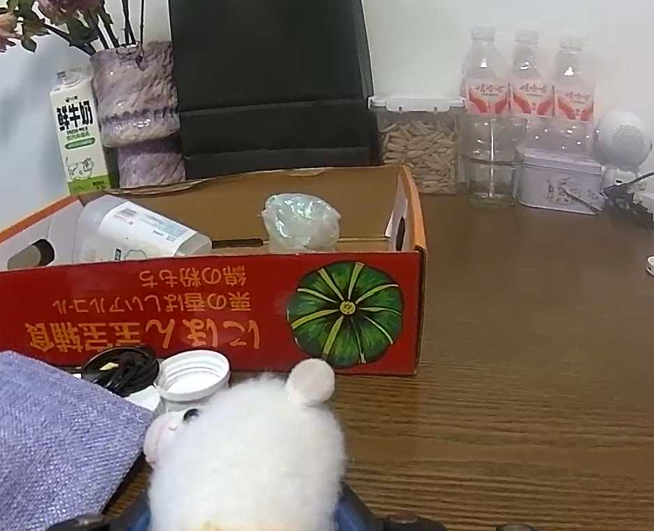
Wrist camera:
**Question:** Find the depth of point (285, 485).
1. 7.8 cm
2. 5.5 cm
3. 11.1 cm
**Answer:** 3

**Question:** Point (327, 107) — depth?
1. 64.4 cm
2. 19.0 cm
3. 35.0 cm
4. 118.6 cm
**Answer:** 1

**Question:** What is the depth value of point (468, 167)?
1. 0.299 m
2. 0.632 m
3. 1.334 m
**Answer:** 2

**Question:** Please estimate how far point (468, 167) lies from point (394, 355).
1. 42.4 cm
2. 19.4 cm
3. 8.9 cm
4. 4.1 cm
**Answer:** 1

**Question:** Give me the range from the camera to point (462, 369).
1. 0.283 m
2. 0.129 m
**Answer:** 1

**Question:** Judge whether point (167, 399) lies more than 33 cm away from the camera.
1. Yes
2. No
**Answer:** 2

